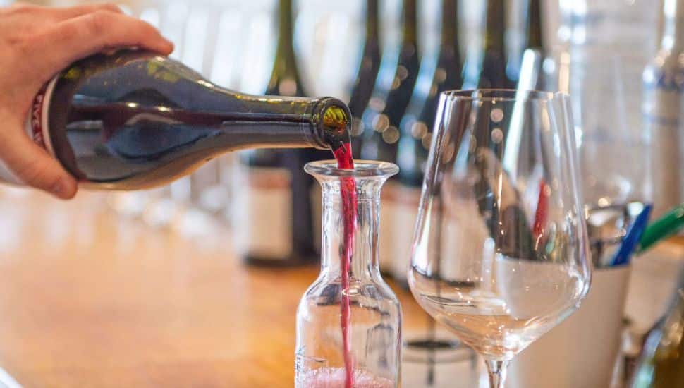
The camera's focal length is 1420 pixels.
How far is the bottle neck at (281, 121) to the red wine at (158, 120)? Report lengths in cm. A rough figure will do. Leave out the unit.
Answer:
15
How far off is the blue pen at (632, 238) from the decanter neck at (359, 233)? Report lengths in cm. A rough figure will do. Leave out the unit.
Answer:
23
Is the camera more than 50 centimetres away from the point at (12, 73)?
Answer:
Yes
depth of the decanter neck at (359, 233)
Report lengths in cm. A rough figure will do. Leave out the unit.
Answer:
77
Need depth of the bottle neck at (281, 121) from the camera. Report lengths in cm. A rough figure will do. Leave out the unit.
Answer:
80
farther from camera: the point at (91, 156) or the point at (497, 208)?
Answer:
point at (91, 156)
